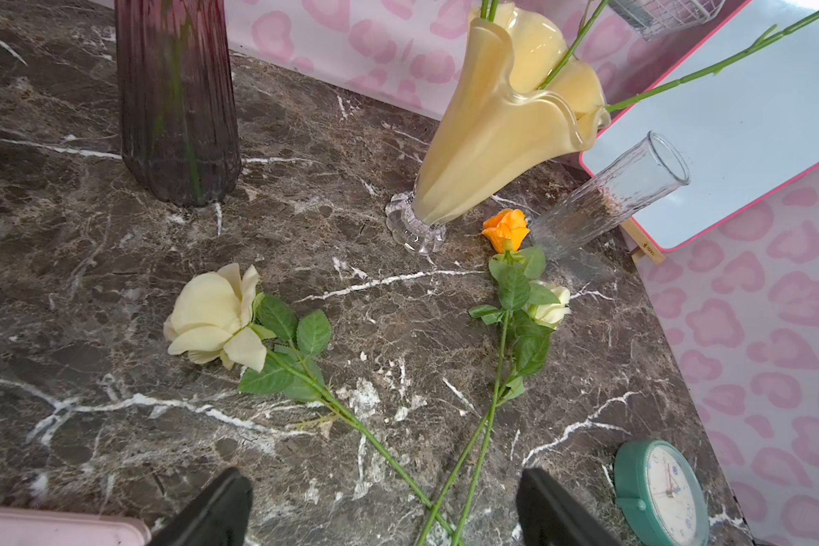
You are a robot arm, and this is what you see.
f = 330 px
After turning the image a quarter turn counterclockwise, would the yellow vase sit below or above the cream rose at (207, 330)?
above
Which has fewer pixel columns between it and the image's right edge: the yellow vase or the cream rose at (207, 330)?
the yellow vase
